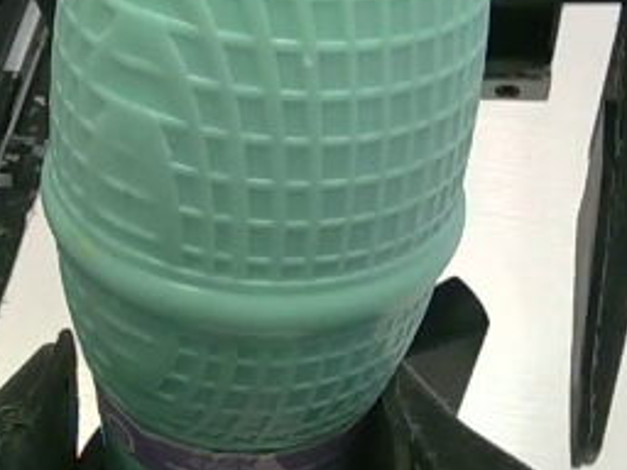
depth gap the spot at [623, 236] vs the spot at [380, 184] - 0.097 metres
the spot at [140, 50] vs the spot at [143, 424] closest - the spot at [140, 50]
camera-to-spot at [177, 321] distance - 0.089 metres
the spot at [366, 353] z-depth - 0.099 metres
distance the spot at [380, 184] to the spot at [623, 236] - 0.110 metres
the spot at [263, 106] depth (from camera) - 0.078 metres
